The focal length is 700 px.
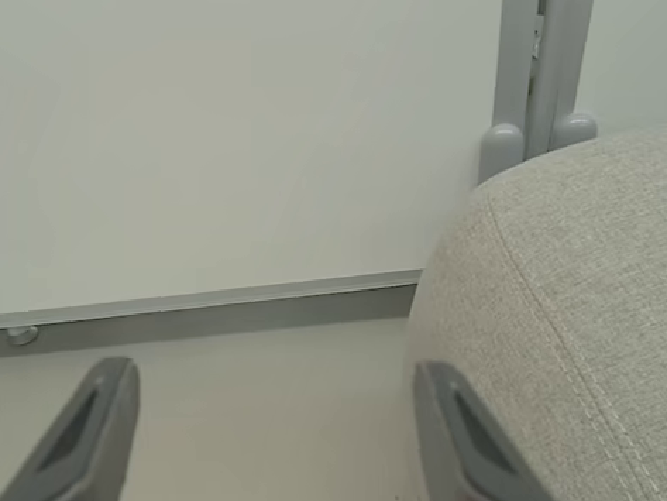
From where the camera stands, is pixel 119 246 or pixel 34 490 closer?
pixel 34 490

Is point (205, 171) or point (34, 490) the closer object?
point (34, 490)

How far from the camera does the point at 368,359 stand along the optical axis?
2.524 ft

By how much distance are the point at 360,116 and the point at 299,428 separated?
309mm

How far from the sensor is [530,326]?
1.065ft

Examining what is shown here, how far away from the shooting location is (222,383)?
75.0cm

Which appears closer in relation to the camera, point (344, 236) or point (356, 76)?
point (356, 76)

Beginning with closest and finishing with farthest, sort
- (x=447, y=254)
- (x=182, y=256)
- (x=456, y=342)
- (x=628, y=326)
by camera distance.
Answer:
(x=628, y=326) < (x=456, y=342) < (x=447, y=254) < (x=182, y=256)

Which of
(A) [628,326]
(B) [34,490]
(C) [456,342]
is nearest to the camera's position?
(B) [34,490]

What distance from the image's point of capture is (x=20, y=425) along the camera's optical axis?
0.706m

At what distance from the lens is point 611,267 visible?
32.4cm

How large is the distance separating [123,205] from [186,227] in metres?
0.069

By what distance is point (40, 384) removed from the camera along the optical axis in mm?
760

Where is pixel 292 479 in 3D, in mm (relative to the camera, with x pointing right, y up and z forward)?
(-38, -216, 637)

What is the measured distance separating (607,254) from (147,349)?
593mm

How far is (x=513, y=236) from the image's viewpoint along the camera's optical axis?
0.373 metres

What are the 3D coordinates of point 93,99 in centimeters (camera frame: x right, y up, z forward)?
(-22.0, 13.9, 63.2)

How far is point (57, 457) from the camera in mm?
84

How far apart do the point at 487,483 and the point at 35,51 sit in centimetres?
62.5

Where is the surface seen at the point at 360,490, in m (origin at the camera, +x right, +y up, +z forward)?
(0.025, -0.220, 0.624)

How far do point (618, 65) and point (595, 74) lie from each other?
20 mm

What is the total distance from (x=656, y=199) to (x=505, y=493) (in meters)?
0.304

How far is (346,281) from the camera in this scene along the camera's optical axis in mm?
774
